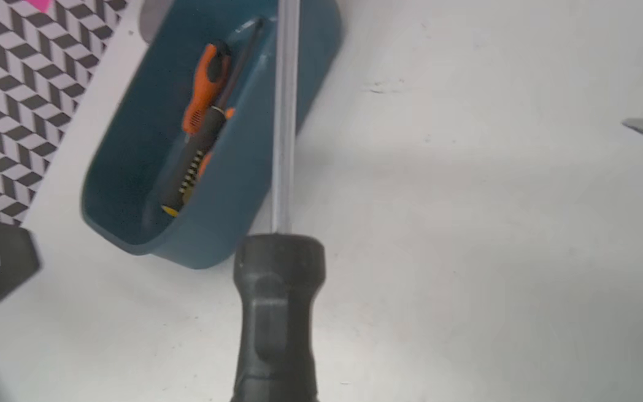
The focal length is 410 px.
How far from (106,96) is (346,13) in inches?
13.22

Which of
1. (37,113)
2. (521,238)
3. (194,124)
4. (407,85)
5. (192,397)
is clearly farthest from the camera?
(37,113)

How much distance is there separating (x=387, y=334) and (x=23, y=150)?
0.556 m

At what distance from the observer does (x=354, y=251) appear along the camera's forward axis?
0.245m

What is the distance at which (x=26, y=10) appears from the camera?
50.6cm

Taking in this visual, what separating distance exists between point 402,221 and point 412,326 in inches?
2.19

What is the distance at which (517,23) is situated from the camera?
0.268m

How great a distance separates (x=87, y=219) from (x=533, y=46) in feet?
0.962

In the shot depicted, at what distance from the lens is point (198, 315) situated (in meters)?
0.279

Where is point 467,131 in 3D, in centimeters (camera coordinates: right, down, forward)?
(7.5, -3.2, 25.0)

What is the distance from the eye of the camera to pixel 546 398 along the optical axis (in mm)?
176

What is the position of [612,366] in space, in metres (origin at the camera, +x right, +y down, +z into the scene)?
(0.109, 0.061, 0.174)

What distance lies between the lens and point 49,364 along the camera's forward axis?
336 millimetres

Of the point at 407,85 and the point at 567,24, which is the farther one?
the point at 407,85

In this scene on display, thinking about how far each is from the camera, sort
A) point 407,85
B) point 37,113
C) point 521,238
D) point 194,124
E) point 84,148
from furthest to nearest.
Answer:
point 37,113 → point 84,148 → point 194,124 → point 407,85 → point 521,238

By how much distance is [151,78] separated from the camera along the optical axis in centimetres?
37.2

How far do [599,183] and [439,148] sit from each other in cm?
7.3

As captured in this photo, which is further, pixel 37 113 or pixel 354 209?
pixel 37 113

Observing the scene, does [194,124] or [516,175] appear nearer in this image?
[516,175]

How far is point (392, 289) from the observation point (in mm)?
225

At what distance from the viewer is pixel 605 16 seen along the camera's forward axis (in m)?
0.246

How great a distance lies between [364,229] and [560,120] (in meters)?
0.101

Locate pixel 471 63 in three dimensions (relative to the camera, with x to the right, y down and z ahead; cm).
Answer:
(8.1, -6.9, 27.0)
